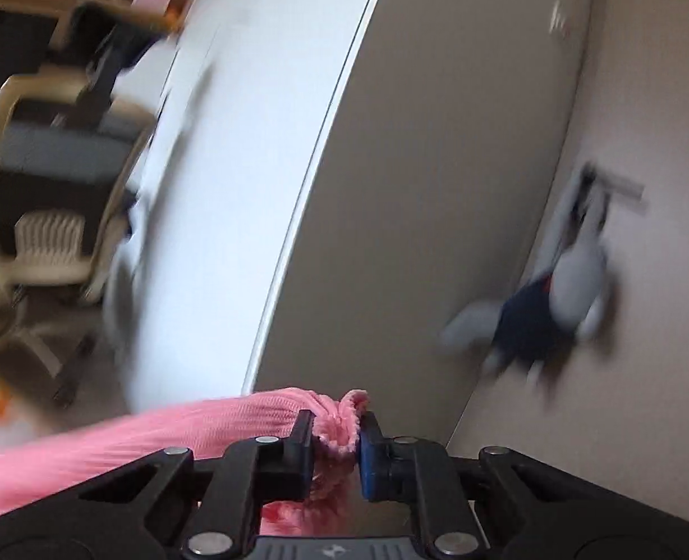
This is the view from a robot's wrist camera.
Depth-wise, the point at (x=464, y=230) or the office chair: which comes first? point at (x=464, y=230)
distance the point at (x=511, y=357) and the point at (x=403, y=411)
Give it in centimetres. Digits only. 23.7
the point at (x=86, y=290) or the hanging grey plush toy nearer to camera hanging grey plush toy
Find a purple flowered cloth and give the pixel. not in view
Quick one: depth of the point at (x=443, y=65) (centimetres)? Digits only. 57.2
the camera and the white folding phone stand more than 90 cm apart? white folding phone stand not found
